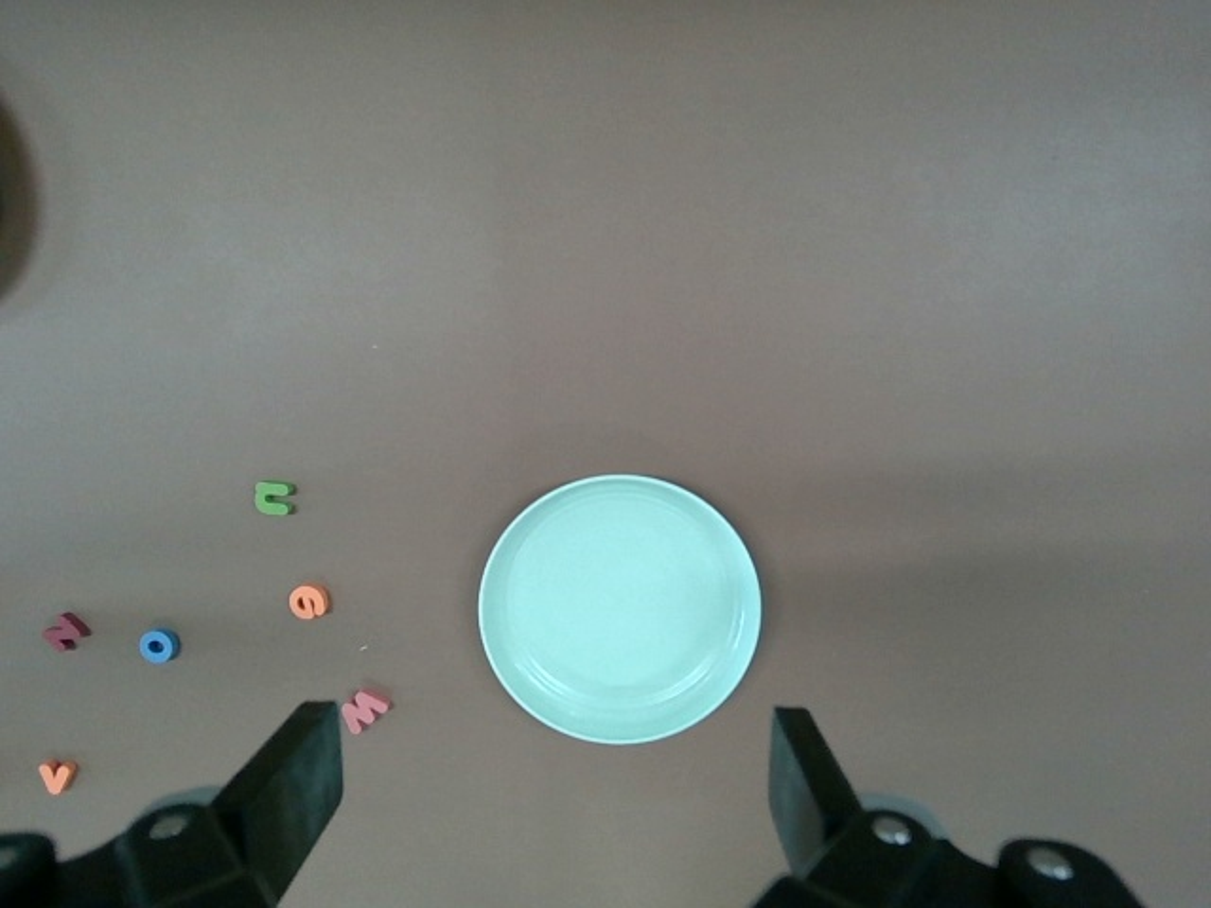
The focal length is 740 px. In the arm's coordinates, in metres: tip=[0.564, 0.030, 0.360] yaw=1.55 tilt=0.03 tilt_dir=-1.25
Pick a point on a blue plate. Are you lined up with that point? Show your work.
Blue plate: pixel (619, 594)
Going straight down, the gripper lands at: (602, 481)
Gap right in the picture ≈ 0.011 m
Gap up in the picture ≈ -0.087 m
Picture right, in the arm's axes = (cos(yaw), sin(yaw)) = (cos(1.55), sin(1.55)) = (0.021, 1.000)
Picture up, in the arm's axes = (-sin(yaw), cos(yaw)) = (-1.000, 0.021)
Move = gap right × picture right + gap up × picture up = 0.011 × (0.021, 1.000) + (-0.087) × (-1.000, 0.021) = (0.087, 0.009) m
Target = tip + move = (0.564, 0.030) + (0.087, 0.009) = (0.651, 0.039) m
Length of the move = √(0.087² + 0.009²) = 0.087 m
Lined up (within 0.02 m)? 0.087 ≥ 0.02, so no
